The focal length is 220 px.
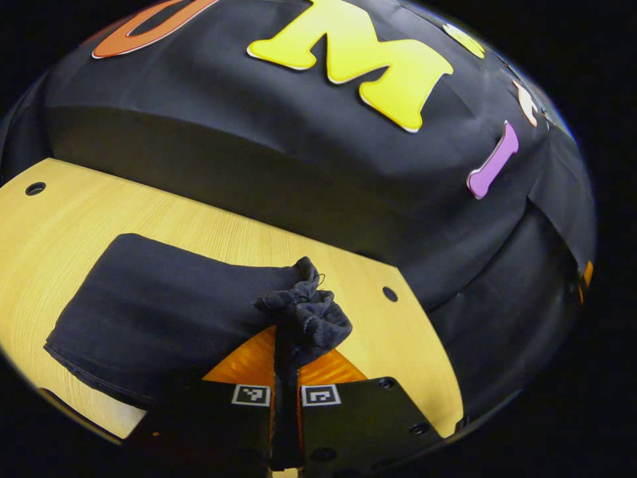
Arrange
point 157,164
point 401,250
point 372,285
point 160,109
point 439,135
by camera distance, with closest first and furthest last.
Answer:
point 160,109
point 157,164
point 439,135
point 372,285
point 401,250

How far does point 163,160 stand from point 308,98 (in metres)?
0.276

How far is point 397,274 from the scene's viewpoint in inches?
22.64

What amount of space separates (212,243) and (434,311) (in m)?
0.810

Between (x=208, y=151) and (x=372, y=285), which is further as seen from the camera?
(x=372, y=285)

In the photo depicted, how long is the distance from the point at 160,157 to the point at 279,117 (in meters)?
0.221

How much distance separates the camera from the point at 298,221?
16.69 inches

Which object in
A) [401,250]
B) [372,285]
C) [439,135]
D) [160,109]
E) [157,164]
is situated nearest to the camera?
[160,109]

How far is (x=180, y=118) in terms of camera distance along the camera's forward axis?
0.233 meters

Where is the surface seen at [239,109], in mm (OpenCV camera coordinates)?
(-113, -230, 254)

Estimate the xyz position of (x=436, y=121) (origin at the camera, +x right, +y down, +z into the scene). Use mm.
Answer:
(247, -263, 313)

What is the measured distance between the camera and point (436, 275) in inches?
26.17

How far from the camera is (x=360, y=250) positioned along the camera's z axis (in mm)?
515

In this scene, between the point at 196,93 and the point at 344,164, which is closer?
the point at 196,93

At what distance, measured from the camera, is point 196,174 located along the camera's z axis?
1.032ft

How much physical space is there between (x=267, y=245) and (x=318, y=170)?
0.590 feet

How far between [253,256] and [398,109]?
1.293ft

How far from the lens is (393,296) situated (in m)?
0.473

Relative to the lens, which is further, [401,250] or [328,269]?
[401,250]

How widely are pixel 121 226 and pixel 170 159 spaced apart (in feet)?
0.523

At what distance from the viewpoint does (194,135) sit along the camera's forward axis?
262 mm

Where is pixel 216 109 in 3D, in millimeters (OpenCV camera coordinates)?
(-148, -233, 243)

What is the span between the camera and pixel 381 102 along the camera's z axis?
0.930 feet
